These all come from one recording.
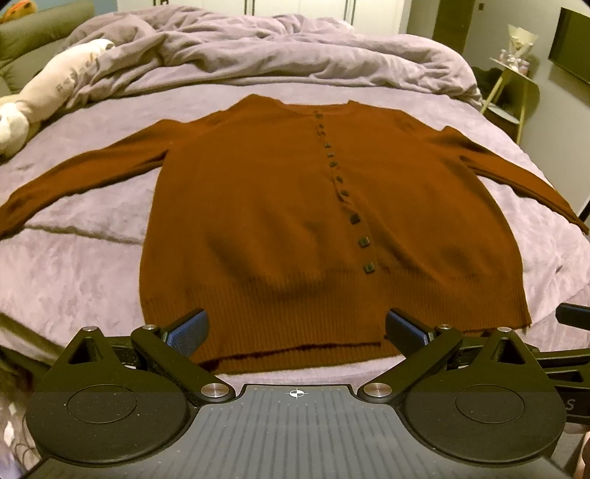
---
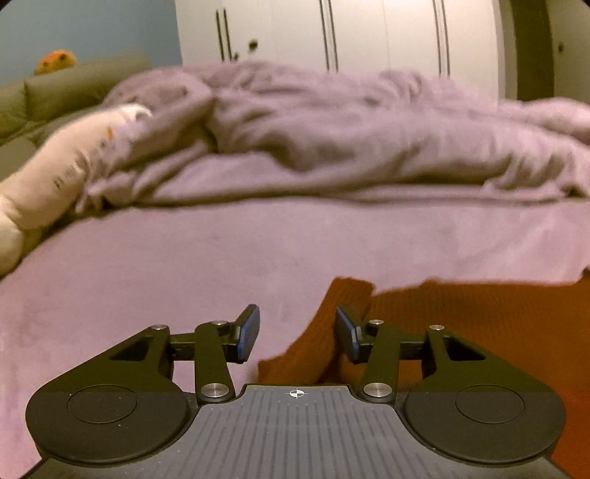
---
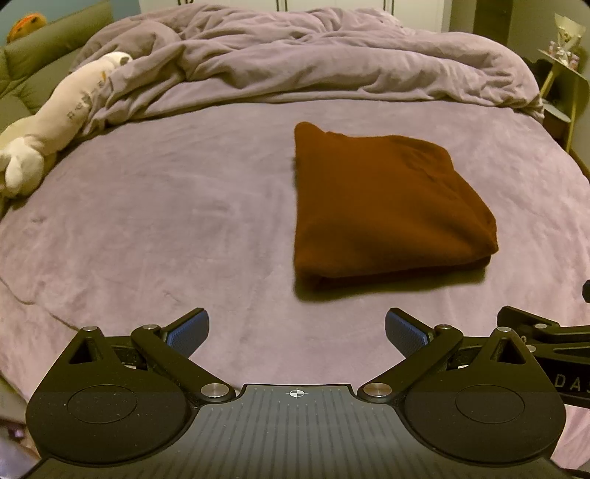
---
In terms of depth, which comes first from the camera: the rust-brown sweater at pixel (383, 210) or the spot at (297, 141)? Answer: the rust-brown sweater at pixel (383, 210)
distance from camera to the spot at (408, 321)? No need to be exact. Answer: 114 mm
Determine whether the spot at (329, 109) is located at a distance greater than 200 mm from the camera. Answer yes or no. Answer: yes
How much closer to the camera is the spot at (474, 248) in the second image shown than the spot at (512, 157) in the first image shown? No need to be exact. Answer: 239 mm
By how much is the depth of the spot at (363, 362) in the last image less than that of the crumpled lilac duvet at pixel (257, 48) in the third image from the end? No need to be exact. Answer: 408 mm
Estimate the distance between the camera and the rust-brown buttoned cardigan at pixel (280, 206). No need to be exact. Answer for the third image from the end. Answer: 300 mm
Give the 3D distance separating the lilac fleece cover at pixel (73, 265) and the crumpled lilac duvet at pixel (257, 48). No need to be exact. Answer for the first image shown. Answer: 713 mm
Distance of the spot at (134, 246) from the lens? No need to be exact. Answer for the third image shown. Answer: 323 mm
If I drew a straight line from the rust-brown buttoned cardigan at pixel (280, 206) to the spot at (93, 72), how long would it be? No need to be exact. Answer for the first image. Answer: 832 mm
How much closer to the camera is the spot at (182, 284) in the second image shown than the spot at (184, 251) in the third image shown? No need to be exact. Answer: 45 mm
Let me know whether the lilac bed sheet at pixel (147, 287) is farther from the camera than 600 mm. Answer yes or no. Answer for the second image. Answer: no
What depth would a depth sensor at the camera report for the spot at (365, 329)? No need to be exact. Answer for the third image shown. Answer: 242 mm
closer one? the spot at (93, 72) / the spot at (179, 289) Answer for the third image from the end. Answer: the spot at (179, 289)
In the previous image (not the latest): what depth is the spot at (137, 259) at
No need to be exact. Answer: 317 mm
